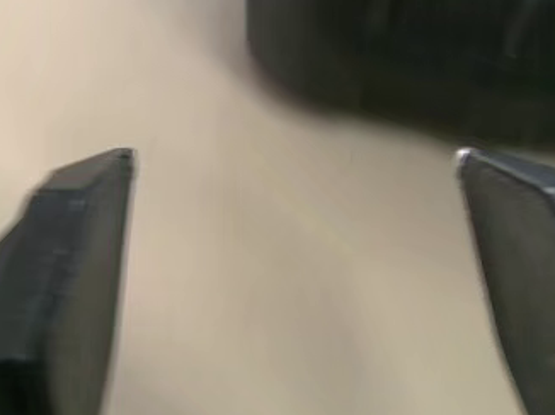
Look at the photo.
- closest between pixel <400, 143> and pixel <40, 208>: pixel <40, 208>
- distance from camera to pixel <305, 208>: 15.4 centimetres
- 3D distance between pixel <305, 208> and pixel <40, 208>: 8.6 centimetres
